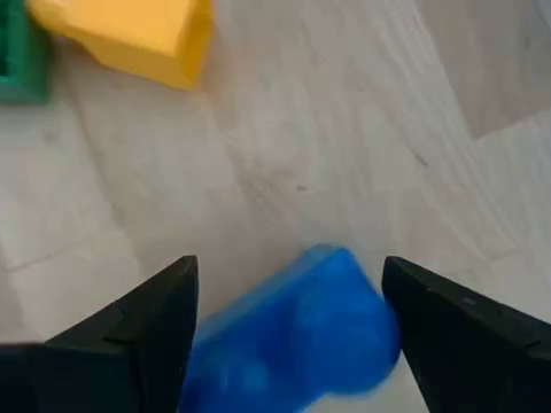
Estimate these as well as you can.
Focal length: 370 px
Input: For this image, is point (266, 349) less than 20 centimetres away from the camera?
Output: Yes
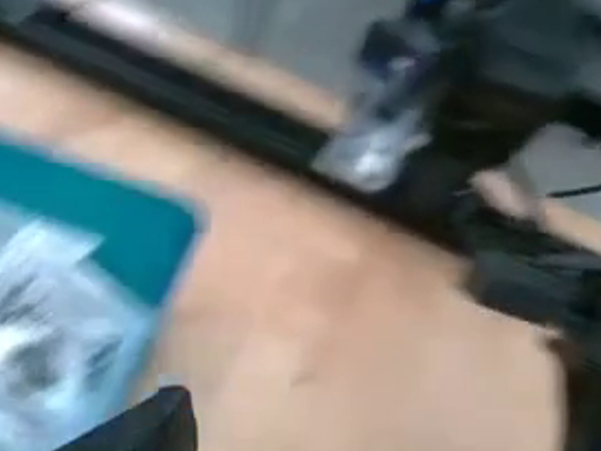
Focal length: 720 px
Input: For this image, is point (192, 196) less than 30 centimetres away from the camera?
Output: No
